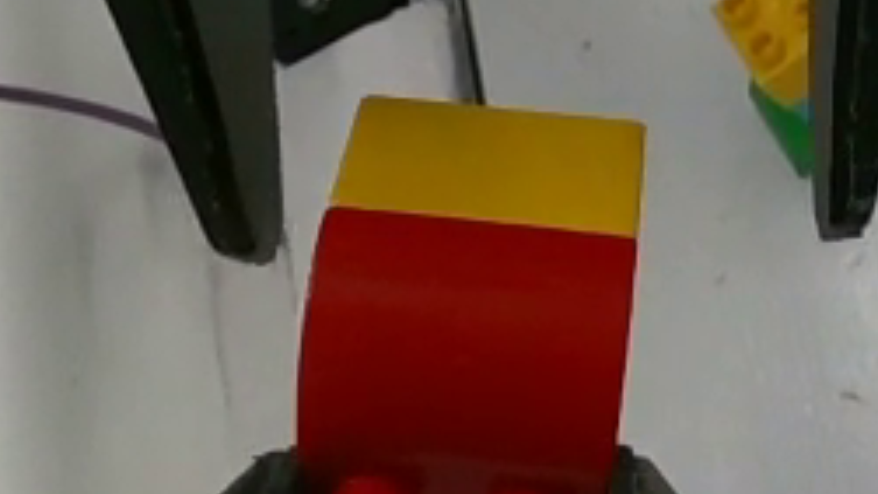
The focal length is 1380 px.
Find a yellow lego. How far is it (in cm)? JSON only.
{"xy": [764, 15], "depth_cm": 37.5}
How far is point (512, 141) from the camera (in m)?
0.144
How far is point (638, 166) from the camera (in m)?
0.143
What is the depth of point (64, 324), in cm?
64.6
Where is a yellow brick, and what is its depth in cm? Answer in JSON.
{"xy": [421, 155], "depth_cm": 14.3}
